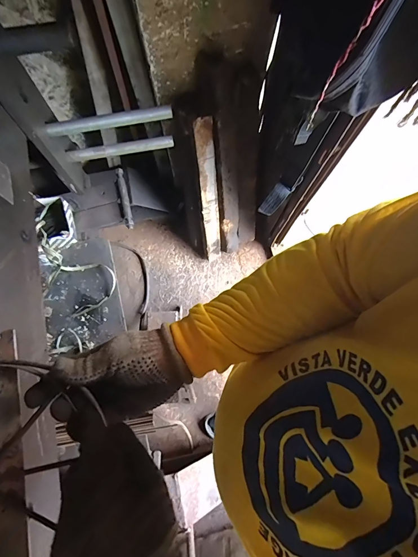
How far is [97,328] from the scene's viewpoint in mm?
901

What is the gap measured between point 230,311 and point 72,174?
0.610 metres

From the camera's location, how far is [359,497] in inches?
7.65

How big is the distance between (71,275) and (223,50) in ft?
2.358

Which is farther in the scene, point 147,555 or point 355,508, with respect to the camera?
point 147,555

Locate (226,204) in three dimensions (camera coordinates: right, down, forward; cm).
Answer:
(6.3, -26.1, 111.1)

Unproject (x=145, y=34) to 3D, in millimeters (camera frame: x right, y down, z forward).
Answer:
(-138, -526, 678)

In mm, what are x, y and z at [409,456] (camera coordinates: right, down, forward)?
(107, 95, 168)

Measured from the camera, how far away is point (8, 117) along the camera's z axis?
0.539 m

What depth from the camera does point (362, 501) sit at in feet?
0.633

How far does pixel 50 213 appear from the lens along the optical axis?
0.937 meters

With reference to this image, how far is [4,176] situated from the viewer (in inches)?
14.52

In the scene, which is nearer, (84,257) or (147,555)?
(147,555)

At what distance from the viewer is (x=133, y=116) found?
67.1 cm

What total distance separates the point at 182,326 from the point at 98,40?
0.776 metres

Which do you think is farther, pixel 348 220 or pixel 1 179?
pixel 1 179

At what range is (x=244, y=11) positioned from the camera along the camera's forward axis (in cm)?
69.4

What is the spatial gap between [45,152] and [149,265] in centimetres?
73.0

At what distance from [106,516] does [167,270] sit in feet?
3.702

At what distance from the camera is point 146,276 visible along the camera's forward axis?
1336mm

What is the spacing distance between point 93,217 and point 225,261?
0.582 meters

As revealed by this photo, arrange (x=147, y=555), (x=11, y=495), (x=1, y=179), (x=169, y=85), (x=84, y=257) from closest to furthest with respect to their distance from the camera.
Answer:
(x=147, y=555)
(x=11, y=495)
(x=1, y=179)
(x=169, y=85)
(x=84, y=257)

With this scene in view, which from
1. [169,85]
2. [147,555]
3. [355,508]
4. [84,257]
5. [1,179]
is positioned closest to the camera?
[355,508]
